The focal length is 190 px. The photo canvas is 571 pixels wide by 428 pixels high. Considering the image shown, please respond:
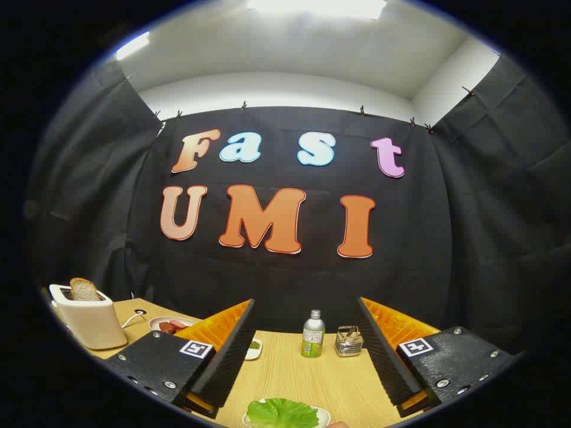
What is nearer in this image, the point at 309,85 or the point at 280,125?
the point at 280,125

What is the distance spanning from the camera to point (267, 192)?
2.909ft

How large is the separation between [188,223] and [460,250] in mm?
1310

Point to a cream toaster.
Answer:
(89, 317)

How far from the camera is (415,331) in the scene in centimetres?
7.1

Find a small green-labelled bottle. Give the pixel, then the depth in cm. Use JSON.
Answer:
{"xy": [312, 334], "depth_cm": 41.5}

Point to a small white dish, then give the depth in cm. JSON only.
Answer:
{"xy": [254, 352], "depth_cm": 41.6}

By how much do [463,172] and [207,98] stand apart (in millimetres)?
1922

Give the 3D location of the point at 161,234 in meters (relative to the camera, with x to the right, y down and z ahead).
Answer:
(-0.694, 0.119, 0.924)

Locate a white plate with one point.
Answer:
(324,415)

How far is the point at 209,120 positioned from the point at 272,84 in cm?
69.1

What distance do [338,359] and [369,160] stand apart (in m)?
0.962

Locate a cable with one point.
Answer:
(125, 324)

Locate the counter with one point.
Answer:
(303,374)

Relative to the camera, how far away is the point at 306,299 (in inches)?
28.65

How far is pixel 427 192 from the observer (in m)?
0.759

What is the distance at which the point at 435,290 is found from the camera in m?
0.629

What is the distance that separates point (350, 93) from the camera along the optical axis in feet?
4.042

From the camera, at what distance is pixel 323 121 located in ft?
3.229

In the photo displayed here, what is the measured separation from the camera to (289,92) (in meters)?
1.255

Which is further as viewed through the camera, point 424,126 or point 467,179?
point 424,126

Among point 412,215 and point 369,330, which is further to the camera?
point 412,215

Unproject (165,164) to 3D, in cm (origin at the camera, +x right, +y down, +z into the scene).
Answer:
(-78.9, -36.7, 105.8)
